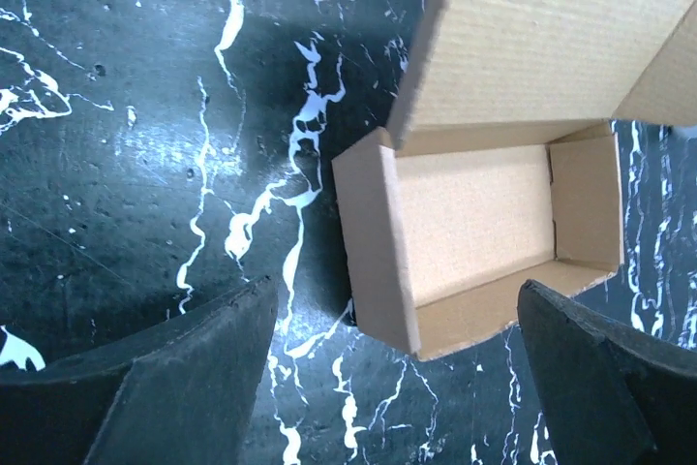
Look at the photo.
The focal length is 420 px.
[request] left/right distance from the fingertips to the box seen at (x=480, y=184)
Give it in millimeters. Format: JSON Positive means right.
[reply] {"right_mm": 53}
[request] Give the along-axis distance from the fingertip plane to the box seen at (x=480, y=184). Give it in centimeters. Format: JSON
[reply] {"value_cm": 11.9}
